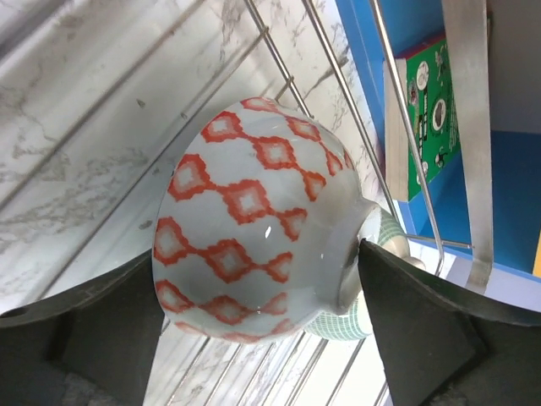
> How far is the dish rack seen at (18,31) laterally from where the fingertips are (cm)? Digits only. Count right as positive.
-8.7
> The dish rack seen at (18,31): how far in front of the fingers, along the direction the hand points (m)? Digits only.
0.042
